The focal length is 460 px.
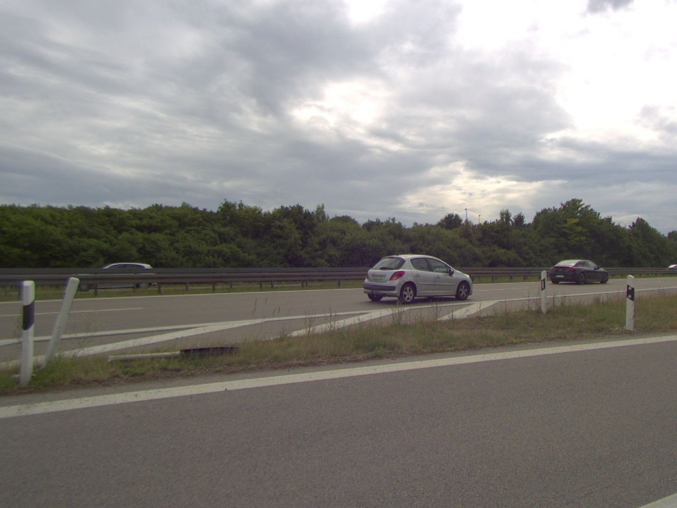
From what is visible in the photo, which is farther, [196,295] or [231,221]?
[231,221]

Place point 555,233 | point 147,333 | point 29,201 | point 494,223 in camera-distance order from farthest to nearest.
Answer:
point 555,233 > point 494,223 > point 29,201 > point 147,333

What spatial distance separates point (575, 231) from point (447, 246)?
33.0 m

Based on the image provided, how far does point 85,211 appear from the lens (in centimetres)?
3747

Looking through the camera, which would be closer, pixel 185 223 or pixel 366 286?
pixel 366 286

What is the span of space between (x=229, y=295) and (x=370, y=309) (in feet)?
19.0

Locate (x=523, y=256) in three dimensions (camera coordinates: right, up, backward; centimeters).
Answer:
(2635, -26, -6373)

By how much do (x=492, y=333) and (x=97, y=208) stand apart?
36738 mm

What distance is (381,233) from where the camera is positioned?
4998 centimetres

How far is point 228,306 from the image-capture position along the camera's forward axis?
39.9 ft

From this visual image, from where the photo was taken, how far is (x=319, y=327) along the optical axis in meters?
8.57

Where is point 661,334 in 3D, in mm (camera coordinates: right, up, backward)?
(5873, -1408, -7898)

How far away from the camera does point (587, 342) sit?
7227mm

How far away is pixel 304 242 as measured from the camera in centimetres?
4455

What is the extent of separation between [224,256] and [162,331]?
3060 cm

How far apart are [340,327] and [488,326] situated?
2822mm

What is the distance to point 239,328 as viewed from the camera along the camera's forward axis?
337 inches

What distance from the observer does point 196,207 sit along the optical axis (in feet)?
137

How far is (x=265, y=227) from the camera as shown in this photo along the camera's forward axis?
4497cm

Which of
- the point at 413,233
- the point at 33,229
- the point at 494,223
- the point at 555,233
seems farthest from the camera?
the point at 555,233

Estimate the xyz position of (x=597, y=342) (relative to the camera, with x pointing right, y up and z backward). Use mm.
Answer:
(4216, -1397, -7191)

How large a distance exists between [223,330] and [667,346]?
746 cm
